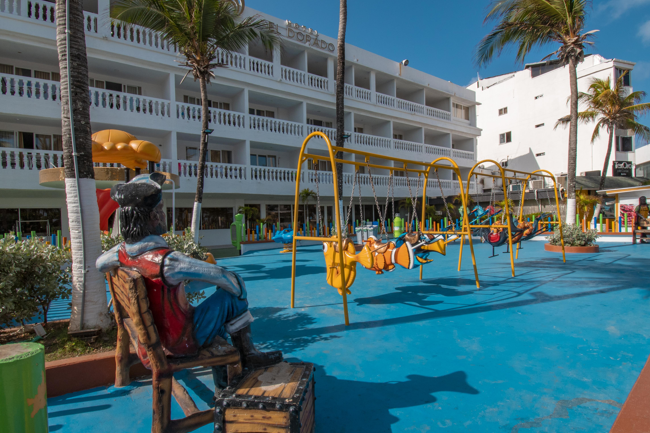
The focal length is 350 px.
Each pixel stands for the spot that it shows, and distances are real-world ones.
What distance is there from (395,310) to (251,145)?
13309 mm

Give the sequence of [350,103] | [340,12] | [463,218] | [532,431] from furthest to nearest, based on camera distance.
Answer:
[350,103]
[340,12]
[463,218]
[532,431]

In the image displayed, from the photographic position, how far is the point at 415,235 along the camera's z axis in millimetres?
5556

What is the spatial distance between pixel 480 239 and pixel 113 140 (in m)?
16.3

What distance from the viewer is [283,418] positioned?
70.4 inches

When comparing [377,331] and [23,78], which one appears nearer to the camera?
[377,331]

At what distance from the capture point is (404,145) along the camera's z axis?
20.9 meters

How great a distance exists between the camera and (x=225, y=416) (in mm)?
1853

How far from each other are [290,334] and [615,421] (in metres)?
3.08

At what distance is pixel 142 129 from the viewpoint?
13478 millimetres

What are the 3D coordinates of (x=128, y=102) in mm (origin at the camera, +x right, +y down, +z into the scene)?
(-6986, -4050, 12634)

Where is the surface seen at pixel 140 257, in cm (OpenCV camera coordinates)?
(-100, 23, 190)

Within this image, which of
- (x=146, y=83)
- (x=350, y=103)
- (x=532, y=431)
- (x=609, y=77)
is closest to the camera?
(x=532, y=431)

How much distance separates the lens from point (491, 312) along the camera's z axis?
493 cm

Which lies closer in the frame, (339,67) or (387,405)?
(387,405)

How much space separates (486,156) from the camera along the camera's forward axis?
32.8 meters

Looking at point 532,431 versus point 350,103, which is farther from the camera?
point 350,103

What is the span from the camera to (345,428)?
232 centimetres

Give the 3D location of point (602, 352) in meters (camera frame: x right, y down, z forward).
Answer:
(2.78, 1.37, 3.41)

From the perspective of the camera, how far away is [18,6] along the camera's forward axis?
12.0 m

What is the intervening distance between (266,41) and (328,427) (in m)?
10.6

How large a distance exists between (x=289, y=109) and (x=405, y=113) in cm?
754

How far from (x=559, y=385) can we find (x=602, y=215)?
65.0 ft
